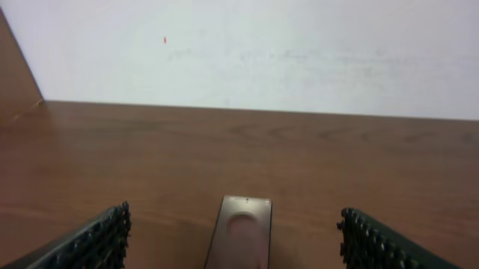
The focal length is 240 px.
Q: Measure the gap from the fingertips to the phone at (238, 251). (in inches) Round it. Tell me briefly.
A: Estimated at 9 in.
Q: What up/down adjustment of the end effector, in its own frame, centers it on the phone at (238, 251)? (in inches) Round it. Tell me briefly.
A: Go 8 in down.
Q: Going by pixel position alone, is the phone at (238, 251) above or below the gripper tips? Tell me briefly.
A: The phone at (238, 251) appears below the gripper tips in the shot.
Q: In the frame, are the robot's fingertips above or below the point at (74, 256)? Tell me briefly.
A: In the frame, the robot's fingertips are above the point at (74, 256).
